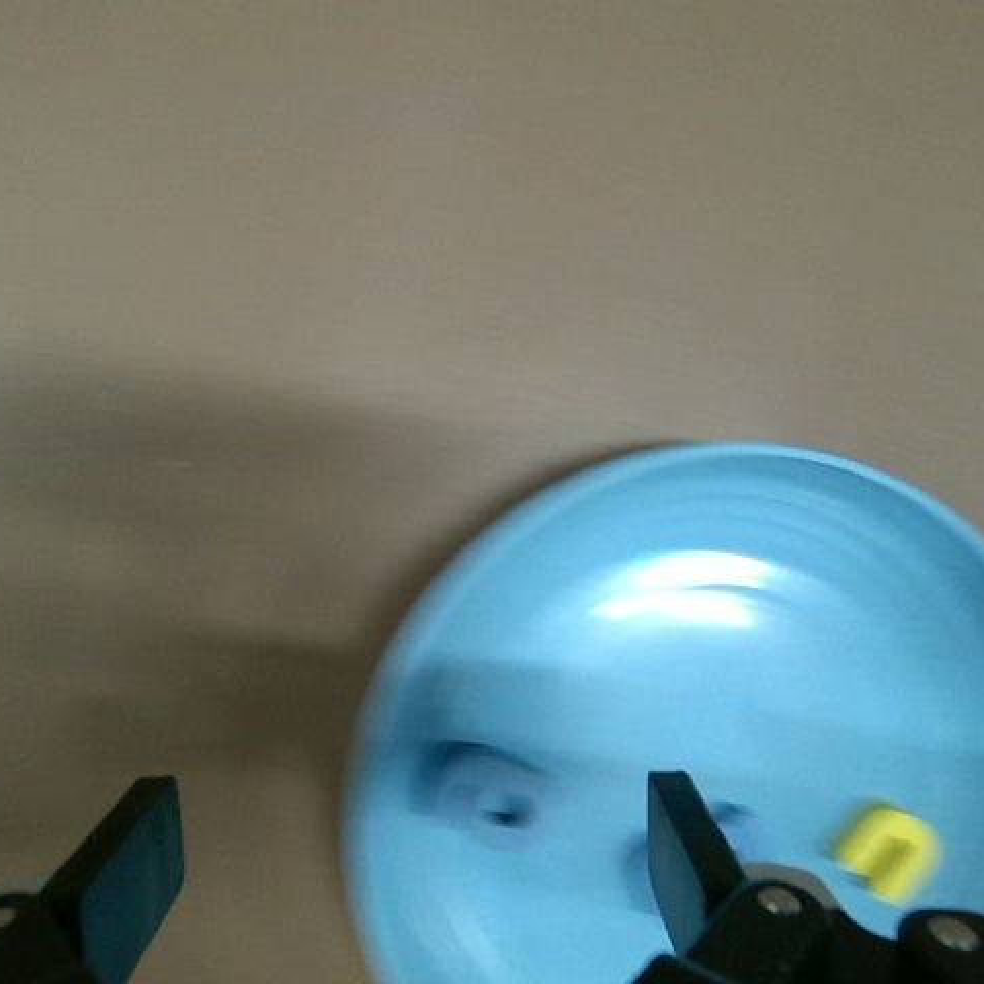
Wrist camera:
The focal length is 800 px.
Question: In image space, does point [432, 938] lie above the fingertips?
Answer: No.

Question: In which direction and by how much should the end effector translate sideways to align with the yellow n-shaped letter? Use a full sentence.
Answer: The left/right gap between the gripper fingers and the yellow n-shaped letter measures 132mm to the right.

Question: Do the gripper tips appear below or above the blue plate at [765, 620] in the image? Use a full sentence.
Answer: The gripper tips appear below the blue plate at [765, 620] in the image.

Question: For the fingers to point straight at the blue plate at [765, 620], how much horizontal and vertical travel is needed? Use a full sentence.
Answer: For a straight-on approach to the blue plate, shift the end effector 95mm to the right and 18mm up.

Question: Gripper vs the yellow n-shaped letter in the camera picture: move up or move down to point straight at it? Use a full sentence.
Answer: The gripper, to aim squarely at the yellow n-shaped letter, must move in the image down.

